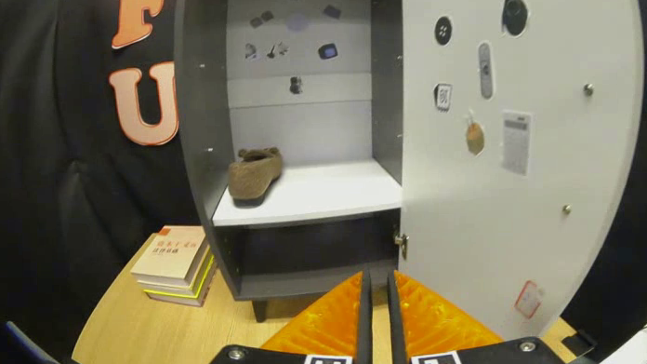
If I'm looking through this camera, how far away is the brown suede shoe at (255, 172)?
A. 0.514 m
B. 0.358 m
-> A
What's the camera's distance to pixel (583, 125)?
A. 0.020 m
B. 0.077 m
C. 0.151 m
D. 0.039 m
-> C
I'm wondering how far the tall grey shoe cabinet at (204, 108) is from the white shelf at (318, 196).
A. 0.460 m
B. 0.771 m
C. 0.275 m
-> C
